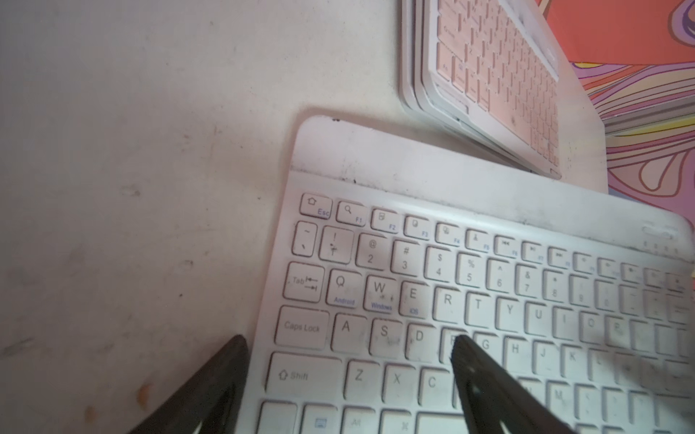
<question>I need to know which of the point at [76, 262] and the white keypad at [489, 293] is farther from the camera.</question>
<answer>The white keypad at [489, 293]</answer>
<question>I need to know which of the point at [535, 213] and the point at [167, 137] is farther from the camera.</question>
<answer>The point at [535, 213]</answer>
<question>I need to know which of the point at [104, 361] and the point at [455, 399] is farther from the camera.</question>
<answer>The point at [455, 399]</answer>
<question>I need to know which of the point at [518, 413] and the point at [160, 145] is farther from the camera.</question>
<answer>The point at [160, 145]</answer>
